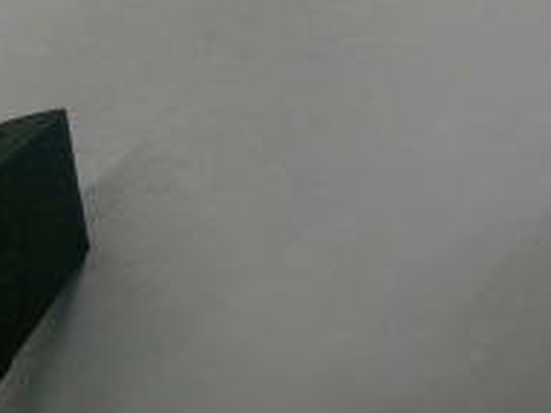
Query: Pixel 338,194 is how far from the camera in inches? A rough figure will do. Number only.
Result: 4
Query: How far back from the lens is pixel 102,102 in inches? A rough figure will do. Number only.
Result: 4
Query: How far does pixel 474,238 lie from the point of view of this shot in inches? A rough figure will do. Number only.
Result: 4
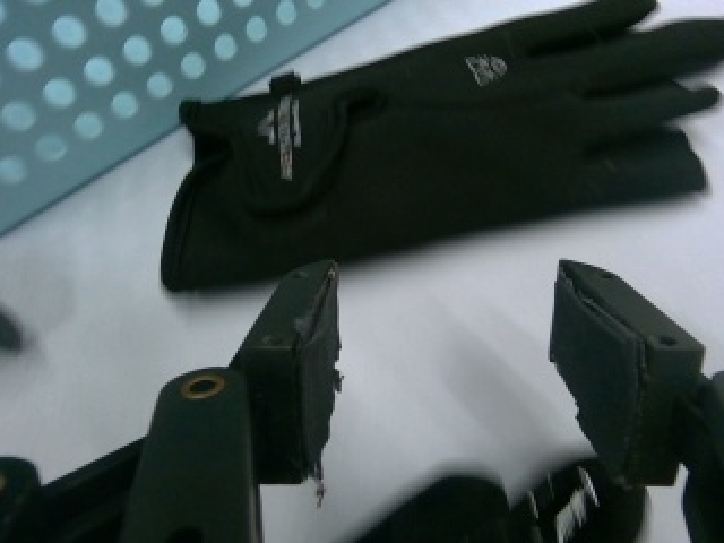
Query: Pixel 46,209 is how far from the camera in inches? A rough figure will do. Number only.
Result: 8
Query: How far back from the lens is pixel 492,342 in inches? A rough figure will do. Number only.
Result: 6
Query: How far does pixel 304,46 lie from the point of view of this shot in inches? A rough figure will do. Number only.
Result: 9
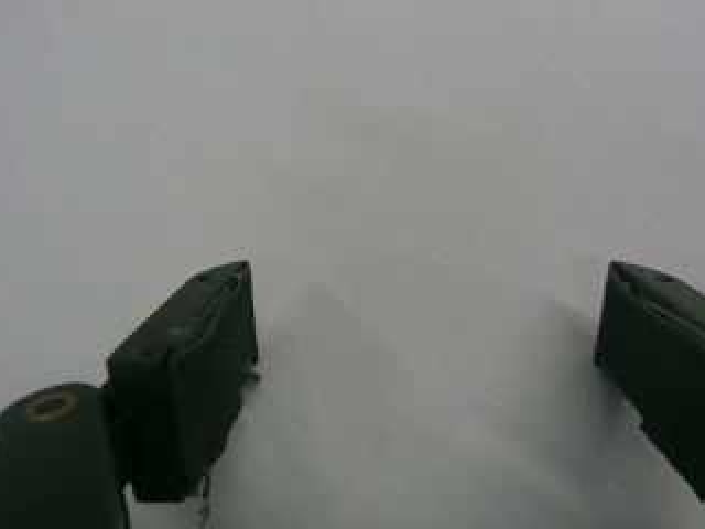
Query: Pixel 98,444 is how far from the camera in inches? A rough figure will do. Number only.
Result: 2
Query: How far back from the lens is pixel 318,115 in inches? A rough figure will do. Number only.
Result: 6
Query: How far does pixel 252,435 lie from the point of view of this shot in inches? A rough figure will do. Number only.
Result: 4
